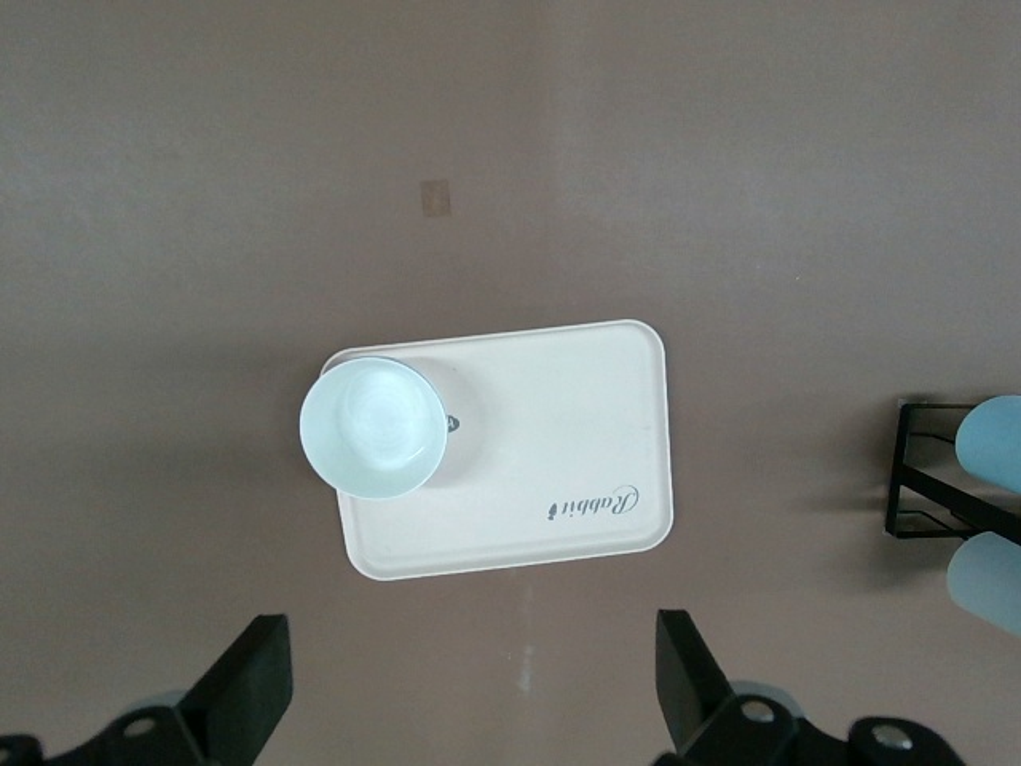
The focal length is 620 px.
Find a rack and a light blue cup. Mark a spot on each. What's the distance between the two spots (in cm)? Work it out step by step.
Rack: at (942, 492), depth ≈ 52.1 cm
Light blue cup: at (989, 441), depth ≈ 48.2 cm
Offset in the image plane ≈ 4.8 cm
Depth offset = 52.1 - 48.2 = 3.9 cm
Total distance = sqrt(offset in the image plane^2 + depth offset^2) = sqrt(4.8^2 + 3.9^2) = 6.2 cm
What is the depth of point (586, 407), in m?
0.566
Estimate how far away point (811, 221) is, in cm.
54.3
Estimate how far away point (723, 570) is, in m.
0.604
